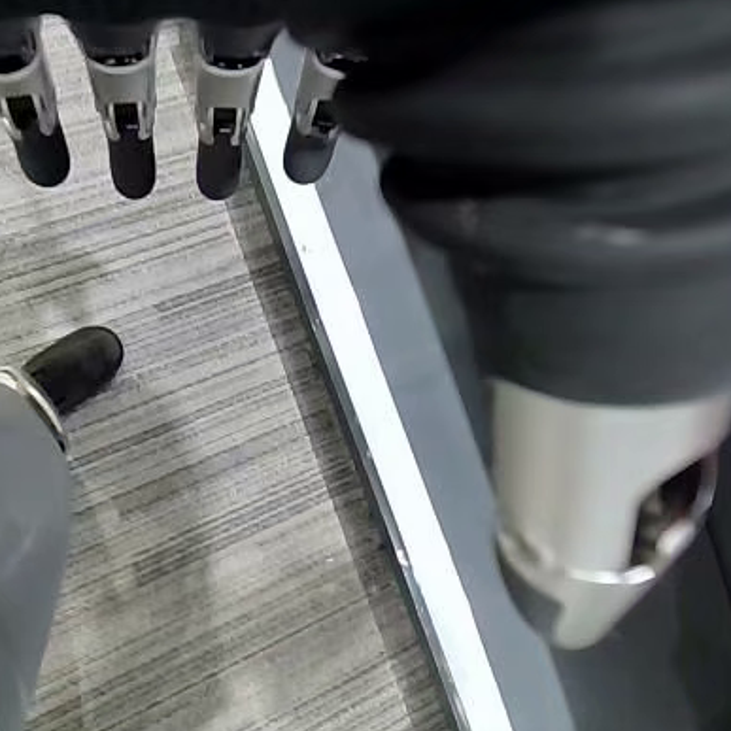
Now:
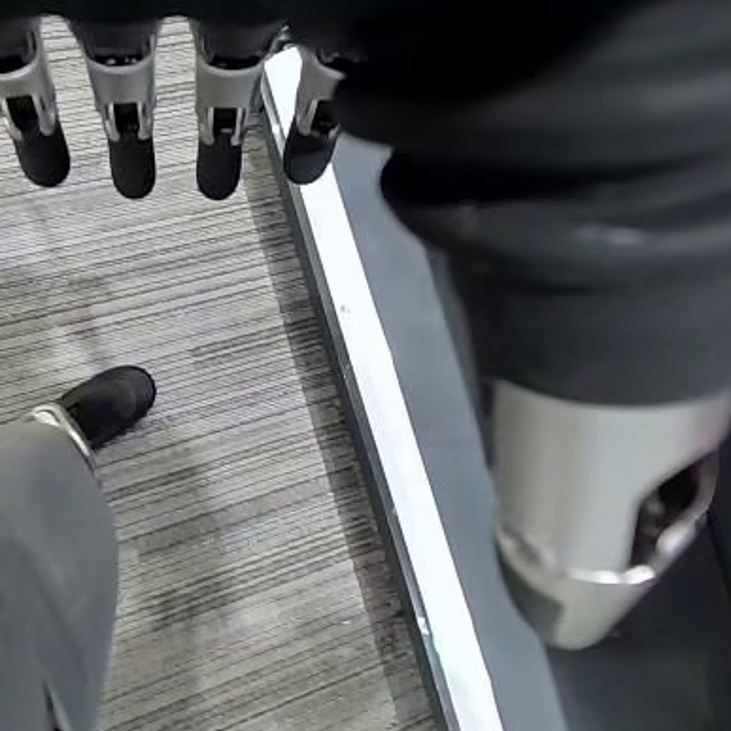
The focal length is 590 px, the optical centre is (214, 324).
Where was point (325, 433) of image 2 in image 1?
[298, 378]
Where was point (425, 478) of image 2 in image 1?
[397, 416]
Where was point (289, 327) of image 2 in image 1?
[255, 274]
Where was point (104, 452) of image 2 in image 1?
[76, 415]
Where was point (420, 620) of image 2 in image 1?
[399, 552]
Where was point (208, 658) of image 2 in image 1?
[197, 607]
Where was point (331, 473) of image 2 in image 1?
[306, 417]
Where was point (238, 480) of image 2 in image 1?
[214, 432]
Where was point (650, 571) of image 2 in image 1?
on the gripper
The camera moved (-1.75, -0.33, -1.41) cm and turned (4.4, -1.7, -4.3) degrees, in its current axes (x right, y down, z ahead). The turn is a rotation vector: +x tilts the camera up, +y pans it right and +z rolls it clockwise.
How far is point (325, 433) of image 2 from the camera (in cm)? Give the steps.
Match in image 1: (298, 378)
Lens distortion: small
Without the rotation = (298, 378) rotated by (-4.4, 1.7, 4.3) degrees = (311, 431)
Shift in x = 311 − 325 = -14 px
Pixels from centre = 311 − 214 = 97 px
Depth = (focal length × move right − pixels from centre × move ahead) ÷ shift = (590 × (-1.75) − 97 × (-1.41)) ÷ (-14) = (-1032.5 − (-136.77)) ÷ (-14) = -895.73 ÷ (-14) = 64.0 cm
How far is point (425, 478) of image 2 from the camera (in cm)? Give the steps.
Match in image 1: (397, 416)
Lens distortion: small
Without the rotation = (397, 416) rotated by (-4.4, 1.7, 4.3) degrees = (410, 479)
Shift in x = 410 − 425 = -15 px
Pixels from centre = 410 − 214 = 196 px
Depth = (focal length × move right − pixels from centre × move ahead) ÷ shift = (590 × (-1.75) − 196 × (-1.41)) ÷ (-15) = (-1032.5 − (-276.36)) ÷ (-15) = -756.14 ÷ (-15) = 50.4 cm
